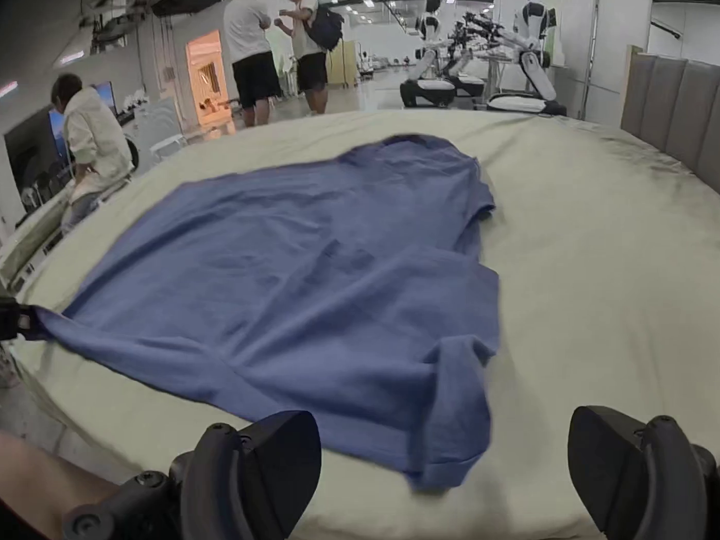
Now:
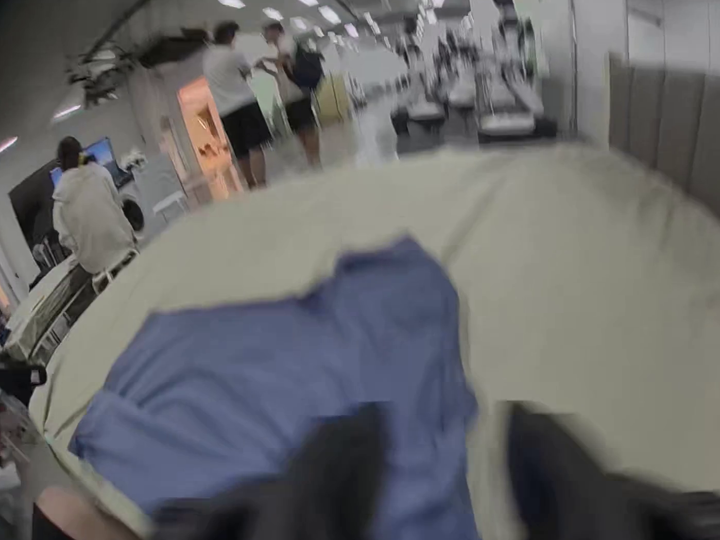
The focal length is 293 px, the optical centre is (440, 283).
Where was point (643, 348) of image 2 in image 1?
[670, 265]
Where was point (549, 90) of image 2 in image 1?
[562, 81]
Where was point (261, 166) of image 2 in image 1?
[266, 116]
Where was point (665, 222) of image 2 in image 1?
[676, 187]
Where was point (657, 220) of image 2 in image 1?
[668, 184]
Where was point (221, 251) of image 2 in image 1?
[223, 168]
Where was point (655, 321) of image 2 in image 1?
[677, 249]
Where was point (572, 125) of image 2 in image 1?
[580, 118]
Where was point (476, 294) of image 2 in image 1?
[504, 200]
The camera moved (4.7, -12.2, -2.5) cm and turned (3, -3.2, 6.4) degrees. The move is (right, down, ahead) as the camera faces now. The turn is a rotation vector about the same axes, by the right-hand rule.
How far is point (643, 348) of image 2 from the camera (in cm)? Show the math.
In image 1: (670, 265)
Lens distortion: too large to triangulate
Estimated depth ~ 30.4 cm
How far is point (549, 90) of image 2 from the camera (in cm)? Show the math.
In image 1: (562, 81)
Lens distortion: too large to triangulate
Estimated depth ~ 316.5 cm
